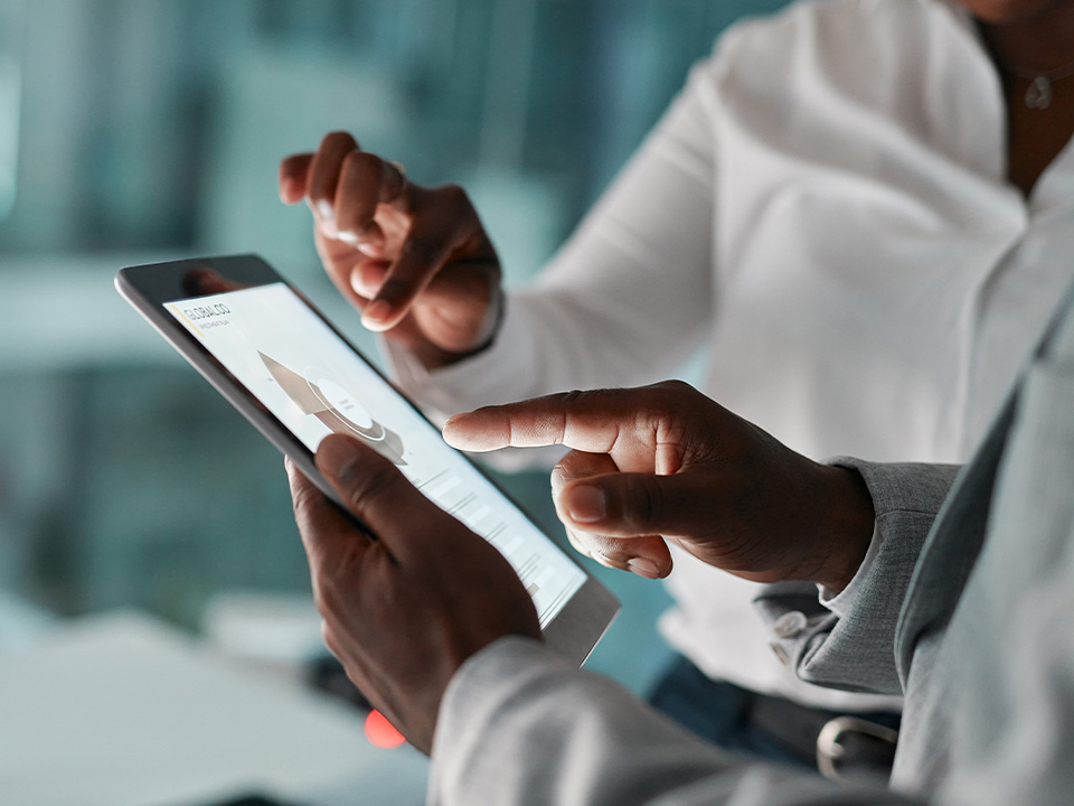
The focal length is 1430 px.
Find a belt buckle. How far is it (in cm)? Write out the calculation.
Location: (837, 749)
Endpoints: (817, 757), (893, 728)
Apparent size = √((893 - 817)² + (757 - 728)²) = 81 px
True size ≈ 4.6 cm
Depth = focal length × true size / apparent size = 1430 × 4.6 / 81 = 81.2 cm
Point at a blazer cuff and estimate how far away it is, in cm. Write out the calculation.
Location: (870, 593)
Endpoints: (812, 681), (924, 466)
Apparent size = √((924 - 812)² + (681 - 466)²) = 242 px
True size ≈ 9.9 cm
Depth = focal length × true size / apparent size = 1430 × 9.9 / 242 = 58.5 cm
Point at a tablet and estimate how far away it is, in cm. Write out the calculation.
Location: (352, 403)
Endpoints: (151, 264), (608, 622)
Apparent size = √((608 - 151)² + (622 - 264)²) = 581 px
True size ≈ 25.1 cm
Depth = focal length × true size / apparent size = 1430 × 25.1 / 581 = 61.8 cm
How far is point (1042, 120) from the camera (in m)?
0.81
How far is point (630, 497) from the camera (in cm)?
51.6
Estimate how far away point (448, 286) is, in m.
0.77
